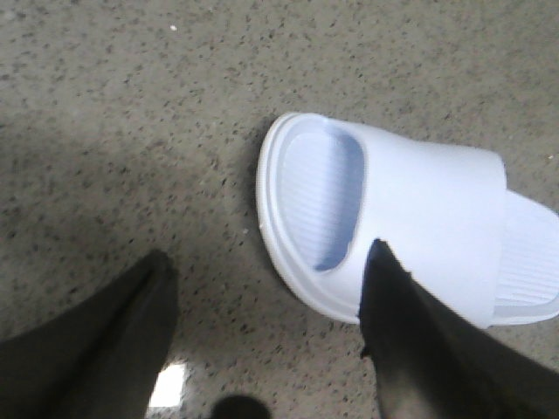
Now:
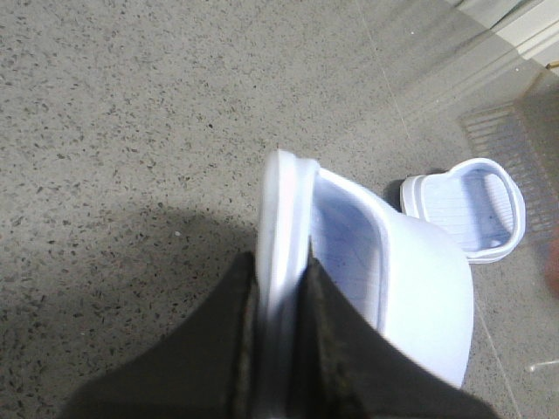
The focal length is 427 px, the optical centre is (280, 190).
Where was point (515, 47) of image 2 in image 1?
out of view
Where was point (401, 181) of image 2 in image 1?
out of view
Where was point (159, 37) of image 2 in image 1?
[484, 52]
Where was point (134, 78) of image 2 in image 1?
[464, 90]
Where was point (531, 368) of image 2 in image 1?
out of view
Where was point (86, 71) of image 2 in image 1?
[434, 81]
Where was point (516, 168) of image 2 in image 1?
out of view
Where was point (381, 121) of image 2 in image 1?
out of view
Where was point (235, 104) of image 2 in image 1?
[533, 119]
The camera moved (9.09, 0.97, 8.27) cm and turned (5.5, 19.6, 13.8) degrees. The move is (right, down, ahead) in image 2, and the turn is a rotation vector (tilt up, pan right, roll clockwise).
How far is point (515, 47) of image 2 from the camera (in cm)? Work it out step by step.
Same point in image 1: out of view, so can't triangulate
Depth by eye ≈ 94.9 cm
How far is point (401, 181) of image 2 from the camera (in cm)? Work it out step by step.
Same point in image 1: out of view, so can't triangulate
Depth by eye ≈ 41.2 cm
